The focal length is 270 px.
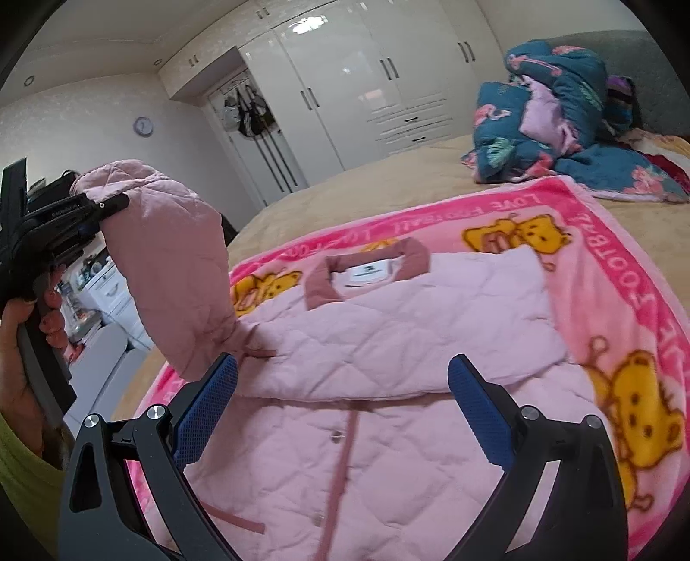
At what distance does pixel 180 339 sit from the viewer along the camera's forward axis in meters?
0.298

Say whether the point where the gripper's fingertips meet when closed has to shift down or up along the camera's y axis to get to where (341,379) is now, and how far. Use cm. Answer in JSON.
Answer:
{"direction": "down", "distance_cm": 6.8}

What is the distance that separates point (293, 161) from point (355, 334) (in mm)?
3167

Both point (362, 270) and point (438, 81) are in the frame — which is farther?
point (438, 81)

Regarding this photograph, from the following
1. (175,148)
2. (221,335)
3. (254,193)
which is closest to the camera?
(221,335)

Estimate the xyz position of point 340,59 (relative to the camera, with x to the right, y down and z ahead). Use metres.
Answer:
(-0.032, -2.045, 1.773)

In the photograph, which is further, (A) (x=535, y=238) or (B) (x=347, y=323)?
(A) (x=535, y=238)

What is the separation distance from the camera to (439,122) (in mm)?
2052

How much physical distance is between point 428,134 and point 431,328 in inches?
97.73

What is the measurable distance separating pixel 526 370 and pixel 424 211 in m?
0.525

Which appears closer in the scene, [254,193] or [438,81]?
[438,81]

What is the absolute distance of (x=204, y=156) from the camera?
8.276 feet

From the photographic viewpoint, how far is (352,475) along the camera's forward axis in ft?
0.698

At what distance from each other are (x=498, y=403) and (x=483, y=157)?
79.3 cm

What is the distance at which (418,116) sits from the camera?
2.048 m

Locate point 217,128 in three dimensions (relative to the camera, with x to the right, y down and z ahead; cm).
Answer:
(-161.7, -200.2, 270.1)

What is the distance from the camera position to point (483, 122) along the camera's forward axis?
0.721 meters

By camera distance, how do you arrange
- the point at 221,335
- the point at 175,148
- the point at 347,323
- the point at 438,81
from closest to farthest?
1. the point at 347,323
2. the point at 221,335
3. the point at 438,81
4. the point at 175,148

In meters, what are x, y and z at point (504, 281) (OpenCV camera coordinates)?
(0.202, -0.003, 0.289)

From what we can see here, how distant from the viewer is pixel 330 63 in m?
1.800

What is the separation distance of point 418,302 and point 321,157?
8.045 ft

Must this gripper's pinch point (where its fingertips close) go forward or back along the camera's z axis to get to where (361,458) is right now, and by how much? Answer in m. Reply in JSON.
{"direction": "forward", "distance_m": 0.097}

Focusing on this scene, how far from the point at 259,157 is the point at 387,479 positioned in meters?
3.487

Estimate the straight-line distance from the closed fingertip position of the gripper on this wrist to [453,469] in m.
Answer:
0.167

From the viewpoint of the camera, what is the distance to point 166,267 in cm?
25.6

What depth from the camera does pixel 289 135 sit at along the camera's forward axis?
2.269m

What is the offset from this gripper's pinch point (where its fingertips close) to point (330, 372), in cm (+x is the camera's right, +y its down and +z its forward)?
(-1.6, 6.3, 15.7)
